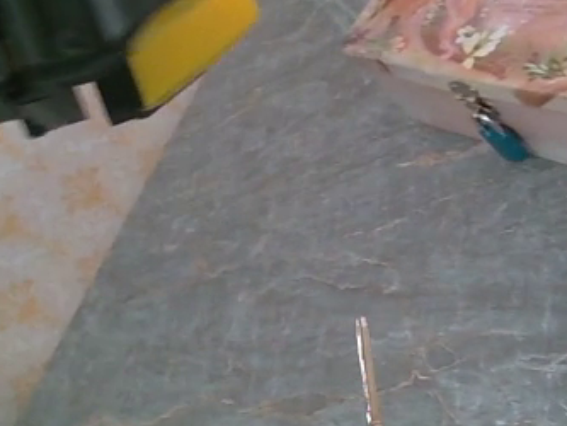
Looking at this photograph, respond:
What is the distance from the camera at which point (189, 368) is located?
55.2 centimetres

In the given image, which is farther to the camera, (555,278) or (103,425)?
(103,425)

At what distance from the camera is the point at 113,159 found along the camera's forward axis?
80.8 cm

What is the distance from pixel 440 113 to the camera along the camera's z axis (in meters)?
0.452

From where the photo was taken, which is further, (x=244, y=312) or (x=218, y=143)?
(x=218, y=143)

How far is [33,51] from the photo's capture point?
0.177 meters

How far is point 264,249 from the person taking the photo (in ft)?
1.837

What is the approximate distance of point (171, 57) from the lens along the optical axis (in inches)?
11.07

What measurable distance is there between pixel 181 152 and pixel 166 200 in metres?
0.062

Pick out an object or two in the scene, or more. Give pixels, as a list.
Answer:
- key (372,387)

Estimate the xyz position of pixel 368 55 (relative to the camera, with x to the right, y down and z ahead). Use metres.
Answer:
(0.057, -0.104, 0.439)

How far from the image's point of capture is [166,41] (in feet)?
0.921

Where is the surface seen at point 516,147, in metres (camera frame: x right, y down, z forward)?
(0.145, -0.041, 0.400)

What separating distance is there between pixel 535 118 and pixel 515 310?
11.0 centimetres

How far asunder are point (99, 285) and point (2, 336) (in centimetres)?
12.1

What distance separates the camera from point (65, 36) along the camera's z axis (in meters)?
0.181

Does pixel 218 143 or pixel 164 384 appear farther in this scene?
pixel 218 143

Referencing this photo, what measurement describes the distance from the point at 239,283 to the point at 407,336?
188 millimetres
